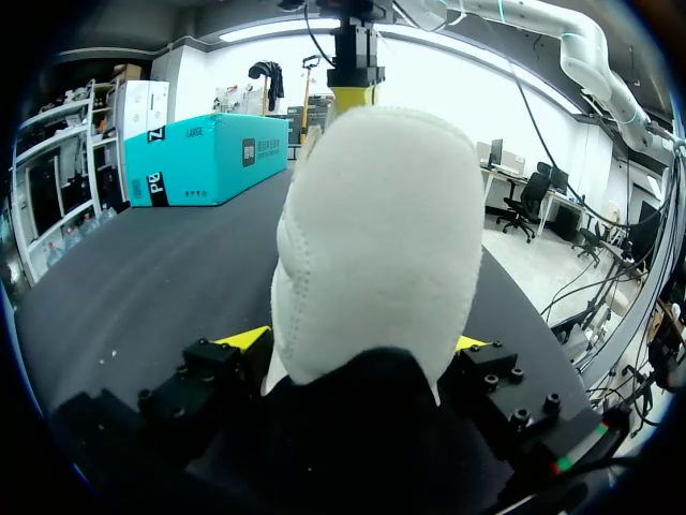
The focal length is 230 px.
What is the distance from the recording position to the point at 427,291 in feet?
0.196

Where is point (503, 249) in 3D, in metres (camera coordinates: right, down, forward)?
(1.684, -0.005, 2.091)

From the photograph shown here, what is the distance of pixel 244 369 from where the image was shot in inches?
2.94

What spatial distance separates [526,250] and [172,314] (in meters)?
3.057

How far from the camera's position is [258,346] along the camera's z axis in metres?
0.089

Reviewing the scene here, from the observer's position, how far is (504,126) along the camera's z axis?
252.4cm

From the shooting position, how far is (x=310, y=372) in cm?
6.7

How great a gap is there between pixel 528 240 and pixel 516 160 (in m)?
1.443

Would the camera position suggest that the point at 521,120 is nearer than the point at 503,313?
No

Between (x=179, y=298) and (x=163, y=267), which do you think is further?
(x=163, y=267)

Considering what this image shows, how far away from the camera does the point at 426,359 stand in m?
0.065

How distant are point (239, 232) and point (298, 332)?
0.223 m

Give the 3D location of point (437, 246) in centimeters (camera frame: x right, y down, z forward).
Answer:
(2.4, -0.1, 5.9)

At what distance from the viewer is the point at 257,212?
30.8cm

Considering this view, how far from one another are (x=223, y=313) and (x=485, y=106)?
3.787m

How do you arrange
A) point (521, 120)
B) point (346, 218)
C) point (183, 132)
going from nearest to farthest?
point (346, 218)
point (183, 132)
point (521, 120)

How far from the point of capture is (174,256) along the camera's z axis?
0.614 ft

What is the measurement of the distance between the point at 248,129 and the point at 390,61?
306.1cm

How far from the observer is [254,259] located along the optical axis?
7.91 inches

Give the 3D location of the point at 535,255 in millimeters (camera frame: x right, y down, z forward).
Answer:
(2210, 72, 2039)

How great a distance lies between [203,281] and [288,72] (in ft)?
10.760

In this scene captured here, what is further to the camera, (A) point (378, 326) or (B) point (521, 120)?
(B) point (521, 120)

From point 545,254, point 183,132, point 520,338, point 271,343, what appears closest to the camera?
point 271,343
